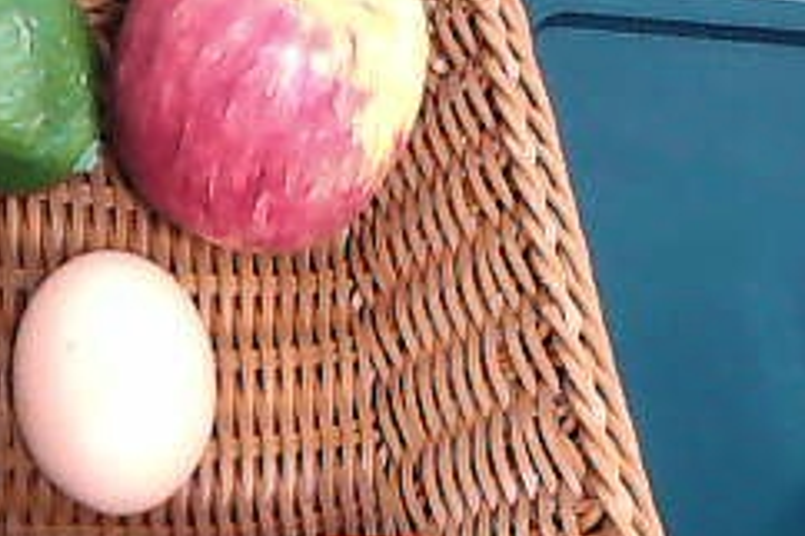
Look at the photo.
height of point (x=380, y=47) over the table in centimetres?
8.0 cm
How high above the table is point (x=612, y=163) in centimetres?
0.0 cm
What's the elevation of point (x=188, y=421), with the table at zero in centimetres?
4.6 cm
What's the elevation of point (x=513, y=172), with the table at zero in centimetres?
6.0 cm
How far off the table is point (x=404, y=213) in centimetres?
2.8 cm
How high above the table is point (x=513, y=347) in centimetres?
5.0 cm
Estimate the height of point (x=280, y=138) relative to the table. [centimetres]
6.8 cm
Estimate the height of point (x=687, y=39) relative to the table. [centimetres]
0.0 cm
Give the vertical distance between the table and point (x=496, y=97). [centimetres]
6.0 cm
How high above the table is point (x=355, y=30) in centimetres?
8.3 cm
